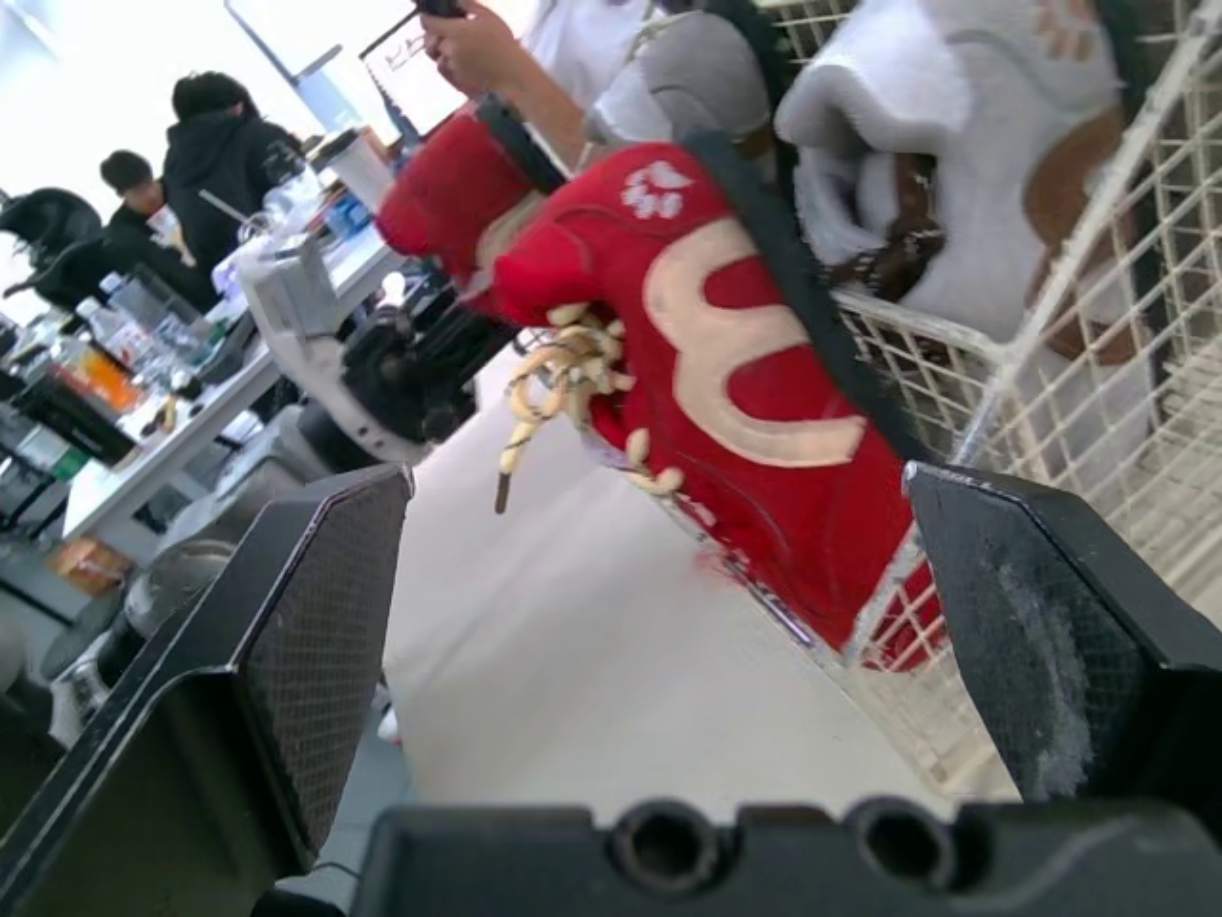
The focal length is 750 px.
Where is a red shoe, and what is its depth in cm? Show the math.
Position in the image: (753, 415)
Edges: (629, 471), (835, 317)
Size in pixels = sqrt((835 - 629)^2 + (471 - 317)^2) = 257 px
Real size ≈ 6.5 cm
Depth = focal length * real size / size in pixels = 750 * 6.5 / 257 = 19.0 cm
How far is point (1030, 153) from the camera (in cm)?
14.8
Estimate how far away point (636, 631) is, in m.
0.351
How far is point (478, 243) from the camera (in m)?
0.284
